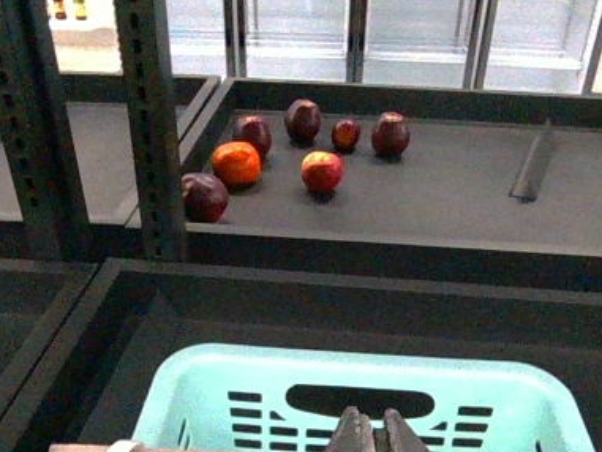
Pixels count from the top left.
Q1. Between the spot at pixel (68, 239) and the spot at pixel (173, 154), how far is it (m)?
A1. 0.19 m or so.

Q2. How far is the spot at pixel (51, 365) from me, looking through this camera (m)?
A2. Approximately 0.63 m.

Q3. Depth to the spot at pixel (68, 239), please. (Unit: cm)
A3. Maybe 82 cm.

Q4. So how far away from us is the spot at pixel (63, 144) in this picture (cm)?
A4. Close to 79 cm.

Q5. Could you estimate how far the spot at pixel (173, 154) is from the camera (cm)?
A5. The camera is 75 cm from the spot at pixel (173, 154).

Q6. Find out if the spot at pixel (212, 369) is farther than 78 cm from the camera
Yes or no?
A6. no

